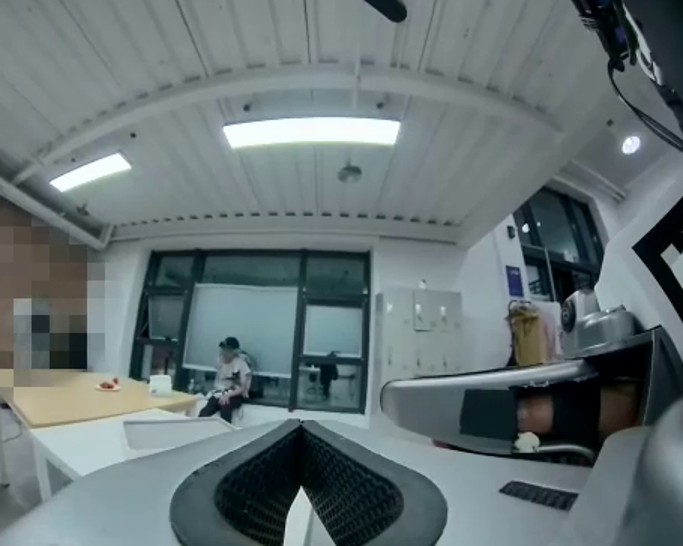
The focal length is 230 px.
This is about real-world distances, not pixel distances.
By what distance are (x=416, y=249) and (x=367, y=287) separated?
0.832m

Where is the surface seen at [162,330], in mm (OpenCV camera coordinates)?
(-2641, 799, 2641)

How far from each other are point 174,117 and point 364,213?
228.3cm

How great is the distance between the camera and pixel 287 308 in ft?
9.618

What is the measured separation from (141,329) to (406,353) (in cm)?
366.6

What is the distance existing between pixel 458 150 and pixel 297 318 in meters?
2.542

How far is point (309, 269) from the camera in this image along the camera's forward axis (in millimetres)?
3197

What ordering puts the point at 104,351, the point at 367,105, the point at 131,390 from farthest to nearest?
the point at 104,351, the point at 367,105, the point at 131,390

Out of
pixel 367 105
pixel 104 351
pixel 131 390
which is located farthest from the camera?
pixel 104 351

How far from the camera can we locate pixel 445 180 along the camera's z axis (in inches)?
91.99

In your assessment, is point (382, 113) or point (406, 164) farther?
point (406, 164)

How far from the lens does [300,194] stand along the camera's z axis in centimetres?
258.2

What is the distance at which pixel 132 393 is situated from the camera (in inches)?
31.90

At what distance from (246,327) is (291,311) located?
2.154 ft

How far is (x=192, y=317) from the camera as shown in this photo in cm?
273.4

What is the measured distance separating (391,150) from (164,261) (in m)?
3.583

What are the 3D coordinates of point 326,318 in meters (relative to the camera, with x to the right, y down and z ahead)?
(-0.189, 0.602, 2.949)

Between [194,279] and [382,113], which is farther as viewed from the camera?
[194,279]

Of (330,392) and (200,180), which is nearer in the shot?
(200,180)

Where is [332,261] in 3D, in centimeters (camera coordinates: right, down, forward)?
(-12.5, -16.3, 327.5)

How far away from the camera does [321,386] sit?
2.636 meters

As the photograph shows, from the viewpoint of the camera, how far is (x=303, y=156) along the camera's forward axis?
6.770 feet

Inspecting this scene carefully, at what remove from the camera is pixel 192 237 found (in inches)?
109.21
